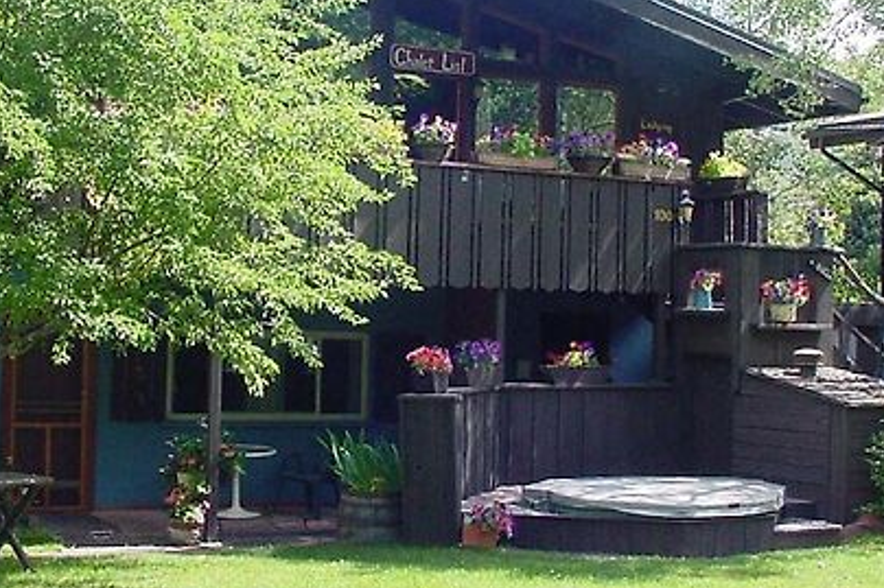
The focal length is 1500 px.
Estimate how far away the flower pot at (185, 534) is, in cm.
1160.5
